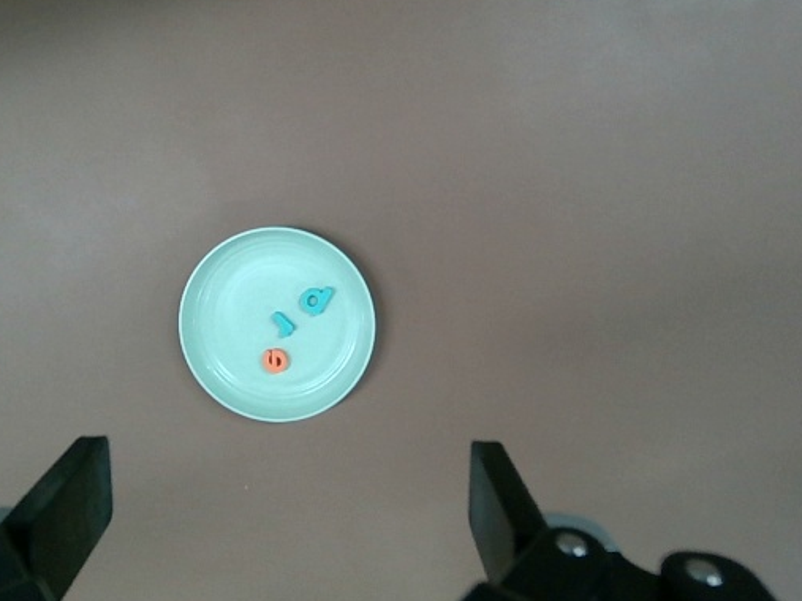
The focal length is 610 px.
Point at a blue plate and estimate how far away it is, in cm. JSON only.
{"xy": [257, 275], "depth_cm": 63.0}
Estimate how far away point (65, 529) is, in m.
0.124
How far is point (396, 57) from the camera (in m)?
0.613
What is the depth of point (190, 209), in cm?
63.7
